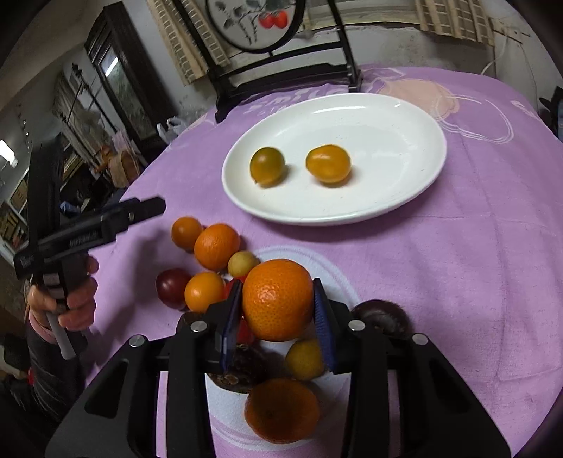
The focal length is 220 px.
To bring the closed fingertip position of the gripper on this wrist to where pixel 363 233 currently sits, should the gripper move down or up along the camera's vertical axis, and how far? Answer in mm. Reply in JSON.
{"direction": "up", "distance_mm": 34}

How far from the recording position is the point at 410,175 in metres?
0.175

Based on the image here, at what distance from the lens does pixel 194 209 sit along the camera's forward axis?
0.908ft

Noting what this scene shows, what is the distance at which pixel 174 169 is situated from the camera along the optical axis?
1.252ft

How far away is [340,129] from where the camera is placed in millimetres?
266

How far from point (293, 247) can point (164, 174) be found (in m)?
0.340

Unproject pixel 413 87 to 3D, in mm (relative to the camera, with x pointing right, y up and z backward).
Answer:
(246, 260, -274)

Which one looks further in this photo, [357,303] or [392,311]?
[357,303]

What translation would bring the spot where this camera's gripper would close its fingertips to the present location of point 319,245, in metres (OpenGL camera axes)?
(0.032, 0.024, -0.047)

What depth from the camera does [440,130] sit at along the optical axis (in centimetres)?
15.9

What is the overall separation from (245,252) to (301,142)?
0.178m

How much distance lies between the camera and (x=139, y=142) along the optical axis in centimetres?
150.2

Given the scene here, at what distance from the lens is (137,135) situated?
144.5 centimetres

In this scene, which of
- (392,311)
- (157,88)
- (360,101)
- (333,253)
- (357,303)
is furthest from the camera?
(157,88)

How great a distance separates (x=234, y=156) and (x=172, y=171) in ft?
0.620

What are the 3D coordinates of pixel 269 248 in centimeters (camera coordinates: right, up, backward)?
(-0.9, -1.6, -19.4)

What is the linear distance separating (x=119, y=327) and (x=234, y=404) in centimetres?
18.9

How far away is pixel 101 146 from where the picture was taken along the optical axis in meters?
1.895

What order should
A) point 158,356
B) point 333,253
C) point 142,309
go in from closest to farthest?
point 158,356 < point 333,253 < point 142,309

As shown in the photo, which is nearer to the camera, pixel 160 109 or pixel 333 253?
pixel 333 253

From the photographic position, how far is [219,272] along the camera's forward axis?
0.193 m

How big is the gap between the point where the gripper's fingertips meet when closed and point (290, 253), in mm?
57

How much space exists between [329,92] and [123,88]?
1.639 meters

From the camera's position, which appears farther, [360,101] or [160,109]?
[160,109]

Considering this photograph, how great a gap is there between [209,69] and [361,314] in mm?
614

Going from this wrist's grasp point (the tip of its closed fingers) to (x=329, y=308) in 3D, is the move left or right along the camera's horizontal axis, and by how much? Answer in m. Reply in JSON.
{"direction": "right", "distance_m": 0.021}

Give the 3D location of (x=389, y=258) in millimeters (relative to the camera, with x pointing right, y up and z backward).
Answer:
(83, -21, -147)
